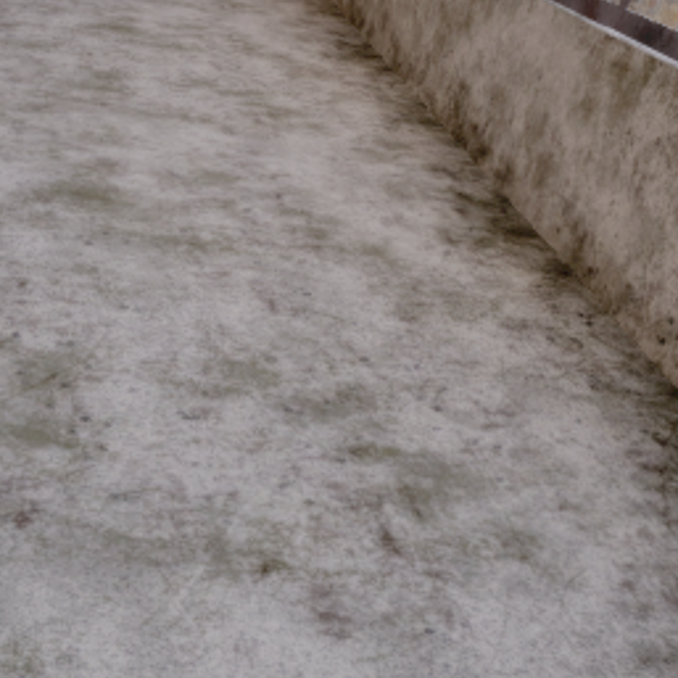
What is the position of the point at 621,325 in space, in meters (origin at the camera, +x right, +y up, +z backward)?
(0.95, 0.04, -3.08)

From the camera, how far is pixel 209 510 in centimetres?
185

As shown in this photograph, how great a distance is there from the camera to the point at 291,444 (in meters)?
2.12

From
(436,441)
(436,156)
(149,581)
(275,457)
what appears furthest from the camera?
(436,156)

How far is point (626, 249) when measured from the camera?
309cm

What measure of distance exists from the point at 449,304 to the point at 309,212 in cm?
81

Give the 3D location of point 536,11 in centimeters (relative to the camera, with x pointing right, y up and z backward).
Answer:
(83, 142, -392)

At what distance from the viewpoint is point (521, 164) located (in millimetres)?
3941

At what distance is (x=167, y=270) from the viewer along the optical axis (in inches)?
111

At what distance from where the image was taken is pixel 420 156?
4368 mm

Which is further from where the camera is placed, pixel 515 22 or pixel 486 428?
pixel 515 22

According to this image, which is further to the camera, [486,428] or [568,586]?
[486,428]

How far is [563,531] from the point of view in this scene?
2050 mm

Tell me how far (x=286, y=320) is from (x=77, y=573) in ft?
4.02

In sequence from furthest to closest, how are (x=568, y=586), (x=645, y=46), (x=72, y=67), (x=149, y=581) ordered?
1. (x=72, y=67)
2. (x=645, y=46)
3. (x=568, y=586)
4. (x=149, y=581)

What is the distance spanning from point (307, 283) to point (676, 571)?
4.75 feet

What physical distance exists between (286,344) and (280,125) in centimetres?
221

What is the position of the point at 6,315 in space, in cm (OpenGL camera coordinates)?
(-98, 7, -238)

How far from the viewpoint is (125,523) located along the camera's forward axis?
1762 mm

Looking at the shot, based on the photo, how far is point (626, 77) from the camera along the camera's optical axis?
319cm

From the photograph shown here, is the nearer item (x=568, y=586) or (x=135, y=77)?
(x=568, y=586)

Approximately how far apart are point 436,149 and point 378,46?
2188 mm

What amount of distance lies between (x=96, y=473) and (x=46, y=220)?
4.64 ft
